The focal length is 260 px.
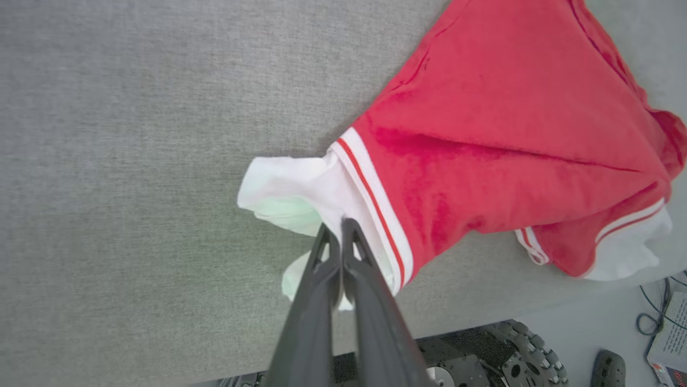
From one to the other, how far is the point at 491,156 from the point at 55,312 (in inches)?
10.62

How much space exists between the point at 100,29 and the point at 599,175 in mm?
341

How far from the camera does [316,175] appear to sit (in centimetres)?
13.0

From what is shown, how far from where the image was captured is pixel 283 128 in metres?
0.152

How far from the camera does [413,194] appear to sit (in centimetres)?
15.5

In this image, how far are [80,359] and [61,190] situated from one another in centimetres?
9.1

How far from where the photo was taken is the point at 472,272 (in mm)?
202

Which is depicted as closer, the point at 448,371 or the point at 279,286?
the point at 279,286

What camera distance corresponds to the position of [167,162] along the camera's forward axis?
0.138 meters

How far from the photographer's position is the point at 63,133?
0.412 feet

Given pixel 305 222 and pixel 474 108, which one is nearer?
pixel 305 222

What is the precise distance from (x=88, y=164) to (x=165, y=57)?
0.068 m

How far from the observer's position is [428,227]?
15.7 cm

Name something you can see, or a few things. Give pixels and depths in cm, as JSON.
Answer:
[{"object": "grey cushion", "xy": [134, 135], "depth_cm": 13.4}, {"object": "garment", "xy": [510, 108], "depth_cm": 18.2}, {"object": "studded wheel", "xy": [517, 357], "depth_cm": 48.1}]

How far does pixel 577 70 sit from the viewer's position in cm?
20.4

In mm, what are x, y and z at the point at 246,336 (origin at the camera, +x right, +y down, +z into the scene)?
(-58, 90, 154)

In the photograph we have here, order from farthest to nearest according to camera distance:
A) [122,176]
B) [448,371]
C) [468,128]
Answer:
[448,371]
[468,128]
[122,176]

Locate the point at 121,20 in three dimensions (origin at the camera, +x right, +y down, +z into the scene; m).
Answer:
(-0.117, -0.087, 0.132)
